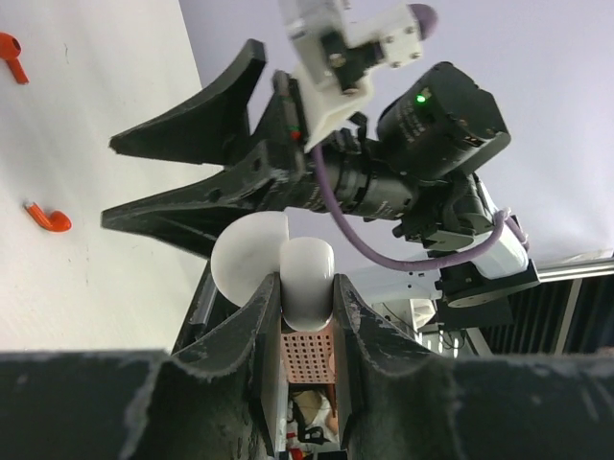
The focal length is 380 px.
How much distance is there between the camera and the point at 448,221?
27.4 cm

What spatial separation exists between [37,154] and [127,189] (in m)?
0.114

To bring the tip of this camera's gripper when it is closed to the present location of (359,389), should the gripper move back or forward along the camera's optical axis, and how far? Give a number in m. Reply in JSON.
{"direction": "back", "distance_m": 0.068}

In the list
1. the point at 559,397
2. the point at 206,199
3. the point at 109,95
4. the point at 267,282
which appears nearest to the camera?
the point at 559,397

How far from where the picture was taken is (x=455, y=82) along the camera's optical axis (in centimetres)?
21.6

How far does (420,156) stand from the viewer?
22.9cm

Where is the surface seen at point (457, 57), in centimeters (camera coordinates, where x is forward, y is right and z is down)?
(70.6, 27.4, -32.6)

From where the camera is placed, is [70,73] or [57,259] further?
[70,73]

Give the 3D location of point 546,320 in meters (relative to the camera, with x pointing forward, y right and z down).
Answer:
(3.094, 1.950, 0.763)

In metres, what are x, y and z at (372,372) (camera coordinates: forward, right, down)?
(0.064, 0.010, 0.025)

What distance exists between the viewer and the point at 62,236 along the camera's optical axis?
0.902 feet

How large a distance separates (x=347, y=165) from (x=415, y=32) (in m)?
0.098

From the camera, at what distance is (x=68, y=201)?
0.937 feet

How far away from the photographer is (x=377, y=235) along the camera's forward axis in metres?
0.895

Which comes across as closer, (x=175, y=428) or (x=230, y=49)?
(x=175, y=428)

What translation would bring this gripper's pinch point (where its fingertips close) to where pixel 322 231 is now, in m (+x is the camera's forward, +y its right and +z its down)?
(0.744, 0.026, -0.014)

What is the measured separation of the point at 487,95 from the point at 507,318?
993 mm

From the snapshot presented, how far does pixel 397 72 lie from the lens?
0.716 m

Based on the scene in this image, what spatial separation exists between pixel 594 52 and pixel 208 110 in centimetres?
80.4

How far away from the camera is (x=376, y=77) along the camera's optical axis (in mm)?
719

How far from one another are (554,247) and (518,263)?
61.6 cm

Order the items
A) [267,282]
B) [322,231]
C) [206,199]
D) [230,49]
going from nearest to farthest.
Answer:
[267,282]
[206,199]
[230,49]
[322,231]

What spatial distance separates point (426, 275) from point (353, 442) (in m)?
0.453

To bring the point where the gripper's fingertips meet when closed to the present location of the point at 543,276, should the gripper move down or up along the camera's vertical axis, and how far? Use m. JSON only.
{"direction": "down", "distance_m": 0.101}

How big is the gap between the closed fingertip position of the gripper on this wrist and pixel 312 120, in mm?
94

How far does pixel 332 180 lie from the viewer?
0.243 metres
